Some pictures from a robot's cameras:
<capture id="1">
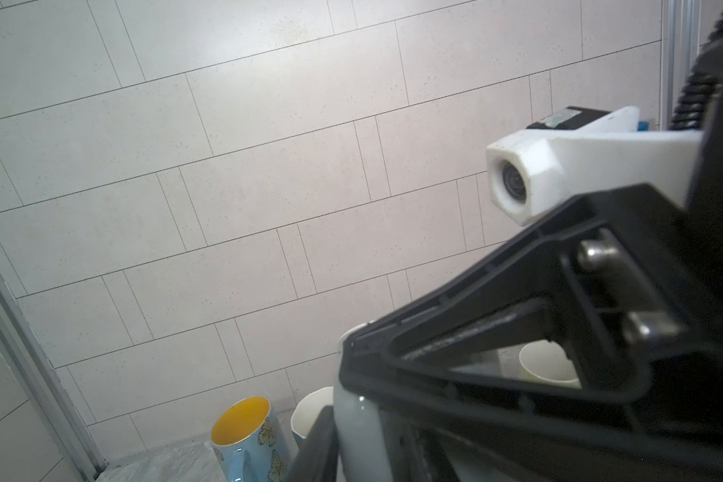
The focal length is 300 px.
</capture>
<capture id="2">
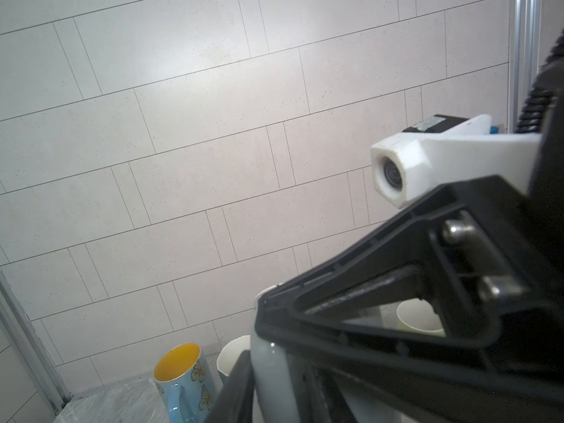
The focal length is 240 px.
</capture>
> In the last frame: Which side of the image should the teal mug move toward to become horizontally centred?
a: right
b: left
a
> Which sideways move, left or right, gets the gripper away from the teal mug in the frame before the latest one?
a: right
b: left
a
